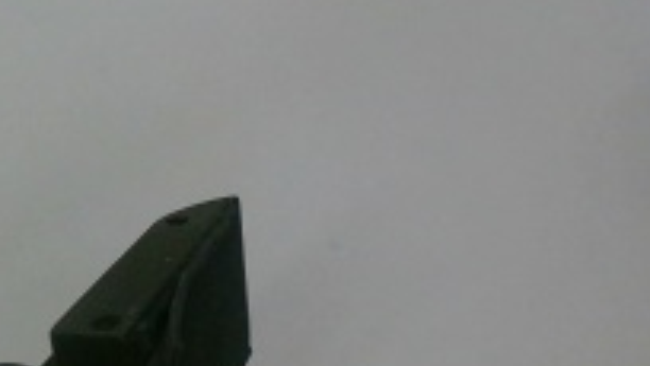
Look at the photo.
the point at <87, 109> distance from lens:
28.1 cm
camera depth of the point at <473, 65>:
32.1 cm
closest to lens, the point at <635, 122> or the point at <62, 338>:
the point at <62, 338>
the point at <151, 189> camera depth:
26.1 cm
